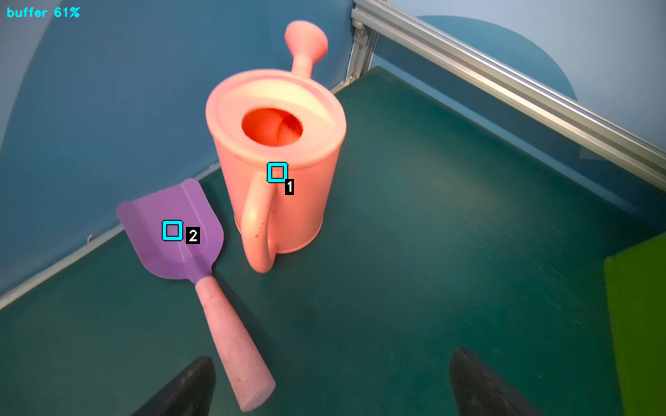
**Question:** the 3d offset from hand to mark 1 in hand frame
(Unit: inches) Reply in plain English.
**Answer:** 1.2 in left, 2.0 in up and 3.3 in forward from the fingertips.

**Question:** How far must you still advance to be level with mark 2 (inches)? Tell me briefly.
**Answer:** 5.3 in.

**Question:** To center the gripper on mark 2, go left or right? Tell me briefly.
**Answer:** Left, I think.

